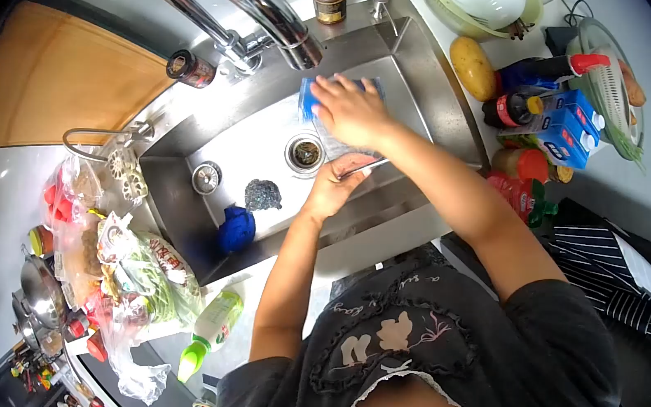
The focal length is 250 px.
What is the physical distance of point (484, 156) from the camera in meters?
0.441

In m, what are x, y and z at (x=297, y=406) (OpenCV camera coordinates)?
(-0.026, 0.181, 0.172)

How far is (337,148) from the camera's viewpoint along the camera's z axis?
377mm

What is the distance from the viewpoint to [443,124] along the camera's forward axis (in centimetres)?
53.6

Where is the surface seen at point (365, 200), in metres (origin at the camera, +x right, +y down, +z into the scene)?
(0.098, -0.007, 0.611)

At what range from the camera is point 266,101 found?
23.09 inches

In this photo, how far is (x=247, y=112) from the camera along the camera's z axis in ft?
1.880

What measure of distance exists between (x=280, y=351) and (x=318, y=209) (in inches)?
8.37

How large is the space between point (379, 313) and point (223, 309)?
0.331 metres

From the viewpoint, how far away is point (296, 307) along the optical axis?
0.341 meters

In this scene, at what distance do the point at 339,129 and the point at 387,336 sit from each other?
0.267 m

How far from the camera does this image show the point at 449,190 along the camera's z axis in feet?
0.907

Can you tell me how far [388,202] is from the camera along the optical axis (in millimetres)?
576

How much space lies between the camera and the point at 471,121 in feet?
1.444

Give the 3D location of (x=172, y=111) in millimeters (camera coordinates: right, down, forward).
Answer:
(-343, -215, 468)
